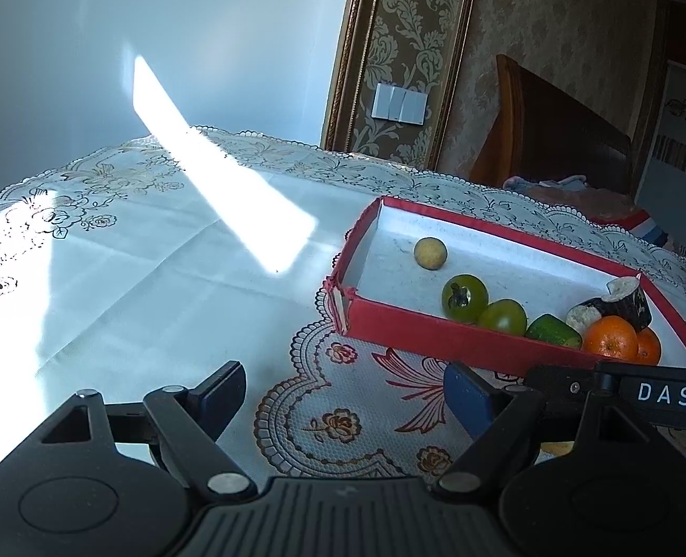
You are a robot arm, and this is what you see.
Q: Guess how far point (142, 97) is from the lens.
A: 68.0 cm
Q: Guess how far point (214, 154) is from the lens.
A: 53.7 cm
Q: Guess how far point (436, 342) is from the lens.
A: 21.8 cm
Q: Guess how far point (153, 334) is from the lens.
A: 19.8 cm
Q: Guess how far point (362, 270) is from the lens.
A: 30.5 cm
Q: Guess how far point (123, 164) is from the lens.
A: 44.1 cm
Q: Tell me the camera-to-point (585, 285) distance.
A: 36.5 cm
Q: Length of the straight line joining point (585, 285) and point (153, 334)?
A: 39.9 cm
